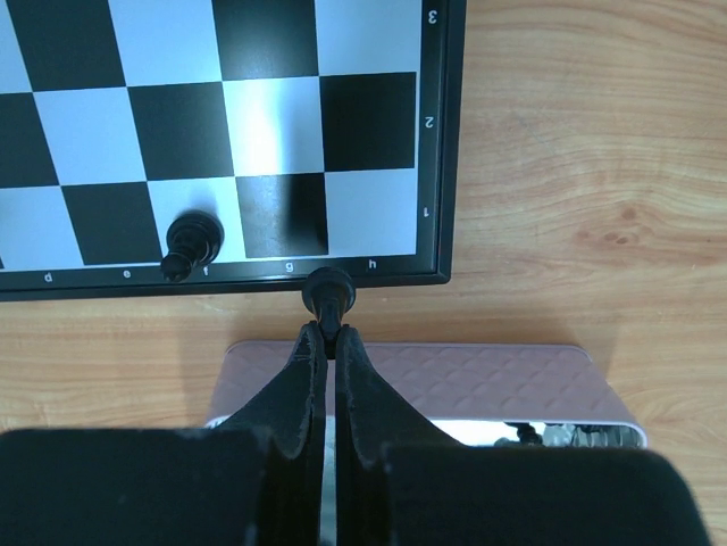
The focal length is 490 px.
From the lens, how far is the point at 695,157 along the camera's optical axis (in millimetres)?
194

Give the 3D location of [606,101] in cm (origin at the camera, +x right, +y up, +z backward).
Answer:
(8.8, 6.2, -18.3)

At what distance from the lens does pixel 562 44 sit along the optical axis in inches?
6.86

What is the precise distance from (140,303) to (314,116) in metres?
0.114

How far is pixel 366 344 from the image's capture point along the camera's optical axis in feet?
0.729

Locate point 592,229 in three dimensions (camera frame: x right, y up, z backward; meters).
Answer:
(0.093, 0.018, -0.205)

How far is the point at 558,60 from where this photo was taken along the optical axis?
176 mm

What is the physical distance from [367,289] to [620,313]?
11.3 centimetres

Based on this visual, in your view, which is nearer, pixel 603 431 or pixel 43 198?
pixel 43 198

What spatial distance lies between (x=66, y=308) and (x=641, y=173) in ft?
0.806

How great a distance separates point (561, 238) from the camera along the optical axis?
206mm

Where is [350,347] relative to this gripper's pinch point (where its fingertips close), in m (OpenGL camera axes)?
(0.007, 0.000, 0.027)

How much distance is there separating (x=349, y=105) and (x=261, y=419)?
11.6 cm

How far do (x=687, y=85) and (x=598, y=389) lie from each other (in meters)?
0.118

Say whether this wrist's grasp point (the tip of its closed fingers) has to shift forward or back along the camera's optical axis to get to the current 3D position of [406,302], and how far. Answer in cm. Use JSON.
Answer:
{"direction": "forward", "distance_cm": 6.7}

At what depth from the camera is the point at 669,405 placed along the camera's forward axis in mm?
247

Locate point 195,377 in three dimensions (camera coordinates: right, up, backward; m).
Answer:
(-0.080, -0.049, -0.228)

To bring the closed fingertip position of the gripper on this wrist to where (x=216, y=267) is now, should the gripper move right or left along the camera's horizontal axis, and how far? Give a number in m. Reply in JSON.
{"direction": "left", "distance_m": 0.047}

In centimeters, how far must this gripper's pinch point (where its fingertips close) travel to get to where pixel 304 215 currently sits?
5.1

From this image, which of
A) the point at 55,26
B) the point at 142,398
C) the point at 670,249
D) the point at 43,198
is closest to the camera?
the point at 55,26

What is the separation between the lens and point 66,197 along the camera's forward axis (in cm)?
17.1

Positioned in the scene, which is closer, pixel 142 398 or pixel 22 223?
pixel 22 223

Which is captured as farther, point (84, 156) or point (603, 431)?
point (603, 431)

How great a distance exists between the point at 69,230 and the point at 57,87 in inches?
2.00

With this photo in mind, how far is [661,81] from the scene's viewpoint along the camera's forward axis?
181mm

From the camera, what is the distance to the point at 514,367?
0.694ft

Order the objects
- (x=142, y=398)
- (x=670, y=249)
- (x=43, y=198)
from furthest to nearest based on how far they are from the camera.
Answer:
(x=142, y=398) → (x=670, y=249) → (x=43, y=198)
